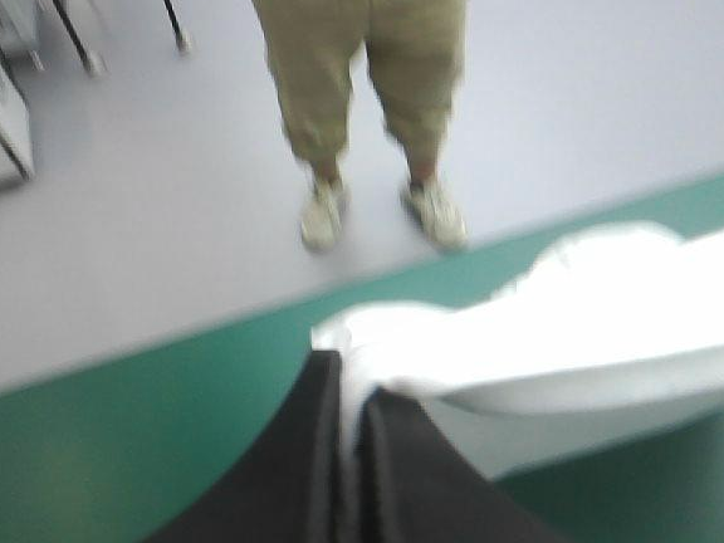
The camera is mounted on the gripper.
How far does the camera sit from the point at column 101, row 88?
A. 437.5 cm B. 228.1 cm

B. 228.1 cm

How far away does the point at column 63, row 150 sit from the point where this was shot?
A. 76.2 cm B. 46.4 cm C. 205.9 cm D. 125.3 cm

C. 205.9 cm

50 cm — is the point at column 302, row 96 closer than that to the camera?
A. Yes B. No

B. No

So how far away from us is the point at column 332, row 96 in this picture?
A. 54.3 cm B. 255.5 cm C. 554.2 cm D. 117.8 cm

D. 117.8 cm

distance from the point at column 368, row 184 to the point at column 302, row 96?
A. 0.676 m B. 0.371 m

A. 0.676 m

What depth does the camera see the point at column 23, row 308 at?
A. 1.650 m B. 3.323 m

A. 1.650 m

